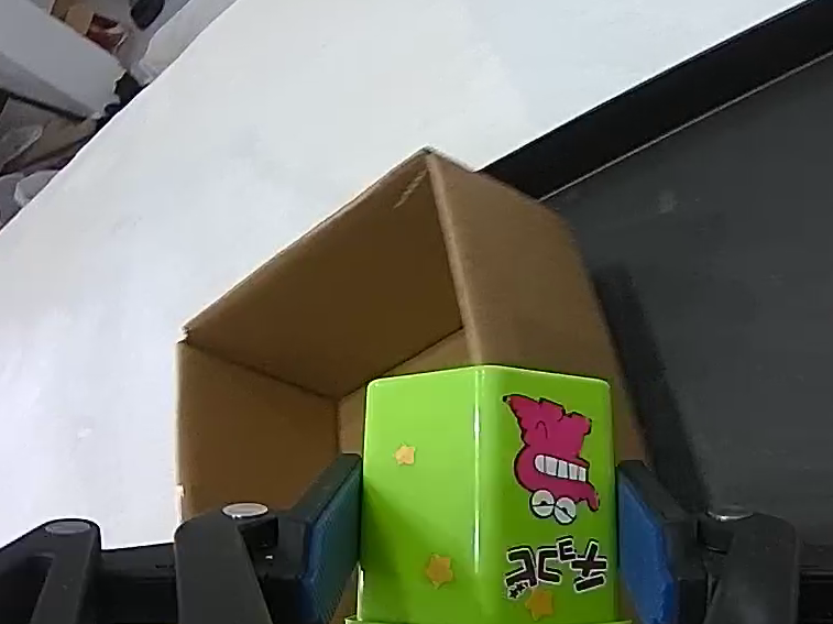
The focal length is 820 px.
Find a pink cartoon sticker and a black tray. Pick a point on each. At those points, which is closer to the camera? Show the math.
Pink cartoon sticker: pixel (549, 442), depth: about 12.5 cm
Black tray: pixel (798, 102), depth: about 30.6 cm
Depths: 12.5 < 30.6
Closer to the camera: pink cartoon sticker
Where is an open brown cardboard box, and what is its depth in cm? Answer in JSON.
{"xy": [523, 267], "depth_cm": 25.7}
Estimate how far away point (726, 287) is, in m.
0.300
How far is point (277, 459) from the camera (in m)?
0.321
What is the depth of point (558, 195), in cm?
36.2
